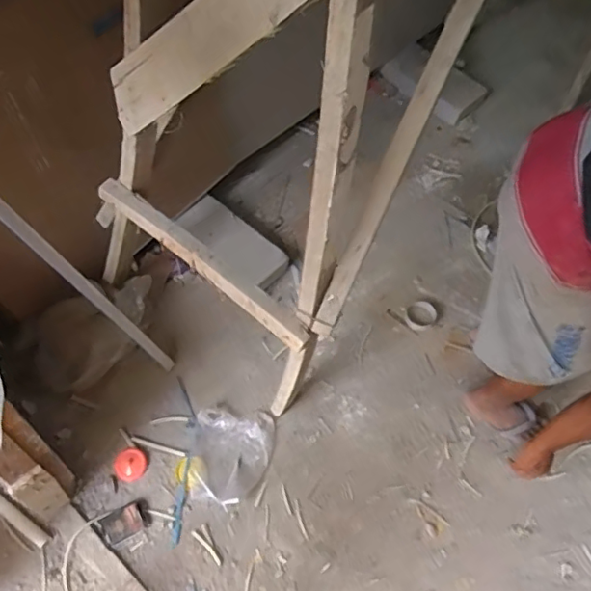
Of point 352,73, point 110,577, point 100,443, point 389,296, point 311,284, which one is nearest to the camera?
point 352,73

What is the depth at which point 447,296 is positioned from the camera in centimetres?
179.0

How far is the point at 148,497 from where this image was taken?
1.345 metres

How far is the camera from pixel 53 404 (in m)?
1.418

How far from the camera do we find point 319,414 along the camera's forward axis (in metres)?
1.535

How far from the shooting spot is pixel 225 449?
1438 mm

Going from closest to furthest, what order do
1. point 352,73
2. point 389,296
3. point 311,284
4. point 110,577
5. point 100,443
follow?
point 352,73
point 311,284
point 110,577
point 100,443
point 389,296

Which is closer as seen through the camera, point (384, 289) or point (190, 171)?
point (190, 171)

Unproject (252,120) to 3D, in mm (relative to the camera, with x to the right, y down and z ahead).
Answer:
(-103, -408, 1308)

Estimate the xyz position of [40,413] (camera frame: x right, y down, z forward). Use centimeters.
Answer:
(-67.5, 31.1, 140.3)

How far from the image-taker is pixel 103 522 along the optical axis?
1.288 m

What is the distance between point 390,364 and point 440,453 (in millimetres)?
284

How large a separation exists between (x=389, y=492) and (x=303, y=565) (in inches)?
11.42

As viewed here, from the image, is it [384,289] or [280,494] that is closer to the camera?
[280,494]

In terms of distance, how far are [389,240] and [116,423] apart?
1.037 metres

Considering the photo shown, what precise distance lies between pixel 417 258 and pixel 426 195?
0.320 m

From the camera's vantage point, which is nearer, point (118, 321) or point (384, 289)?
point (118, 321)

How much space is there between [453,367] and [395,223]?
544 mm

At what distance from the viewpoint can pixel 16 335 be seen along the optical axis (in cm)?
141.8

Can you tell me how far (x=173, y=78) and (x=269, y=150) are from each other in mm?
1150

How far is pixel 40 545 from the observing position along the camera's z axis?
4.142 ft

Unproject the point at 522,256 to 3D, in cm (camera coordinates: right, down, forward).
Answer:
(42.6, -7.1, 108.9)

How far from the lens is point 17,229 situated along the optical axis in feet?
3.698
